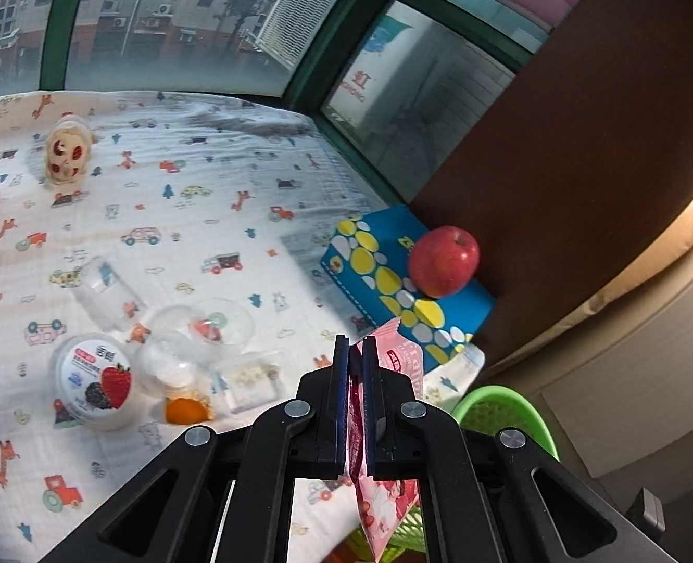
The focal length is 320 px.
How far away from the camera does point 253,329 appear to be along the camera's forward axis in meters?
0.35

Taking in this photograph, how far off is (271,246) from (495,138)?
0.36 metres

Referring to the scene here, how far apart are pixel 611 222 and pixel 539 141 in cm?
15.1

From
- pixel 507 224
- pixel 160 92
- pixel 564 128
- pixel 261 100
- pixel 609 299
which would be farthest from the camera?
pixel 261 100

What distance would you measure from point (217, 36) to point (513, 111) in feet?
1.91

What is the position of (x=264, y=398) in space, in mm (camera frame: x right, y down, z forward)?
(-85, 122, 309)

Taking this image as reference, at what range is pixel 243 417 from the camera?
28.6cm

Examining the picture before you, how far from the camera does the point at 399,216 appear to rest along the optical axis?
1.590 feet

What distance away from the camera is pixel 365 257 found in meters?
0.40

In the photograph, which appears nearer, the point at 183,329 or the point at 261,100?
the point at 183,329

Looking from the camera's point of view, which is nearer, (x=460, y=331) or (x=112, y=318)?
(x=112, y=318)

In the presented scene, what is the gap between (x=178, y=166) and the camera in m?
0.44

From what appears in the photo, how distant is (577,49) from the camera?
0.26 m

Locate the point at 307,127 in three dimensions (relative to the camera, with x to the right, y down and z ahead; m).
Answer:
(-0.096, -0.365, 0.701)

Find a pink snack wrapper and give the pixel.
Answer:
(381, 480)

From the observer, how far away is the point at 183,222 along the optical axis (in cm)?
38.7

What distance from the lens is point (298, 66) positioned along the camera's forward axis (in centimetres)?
67.3

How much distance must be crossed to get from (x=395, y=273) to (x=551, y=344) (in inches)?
29.02
